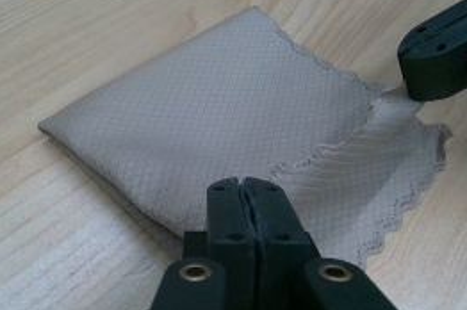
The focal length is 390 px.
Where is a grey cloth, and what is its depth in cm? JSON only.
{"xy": [236, 107], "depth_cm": 16.8}
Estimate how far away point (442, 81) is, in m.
0.131
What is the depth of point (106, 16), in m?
0.197
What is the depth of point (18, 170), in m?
0.147
